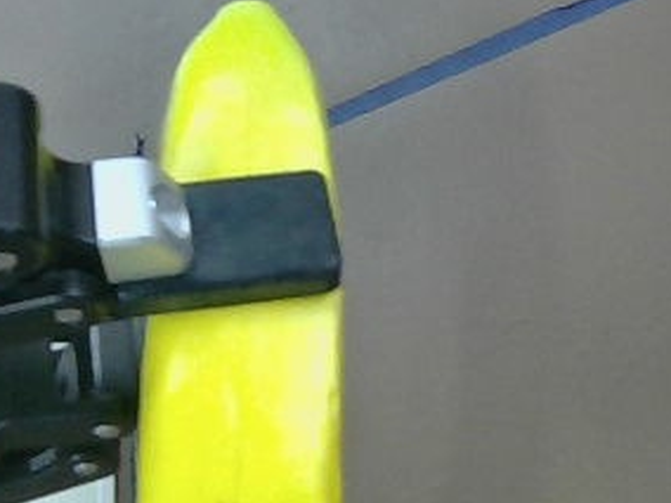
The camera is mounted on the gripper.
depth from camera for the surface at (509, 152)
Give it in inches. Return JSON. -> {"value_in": 16.8}
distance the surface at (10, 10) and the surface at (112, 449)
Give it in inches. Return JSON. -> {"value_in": 23.3}
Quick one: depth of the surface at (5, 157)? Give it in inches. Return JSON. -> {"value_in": 8.3}
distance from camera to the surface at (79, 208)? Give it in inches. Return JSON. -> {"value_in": 8.5}
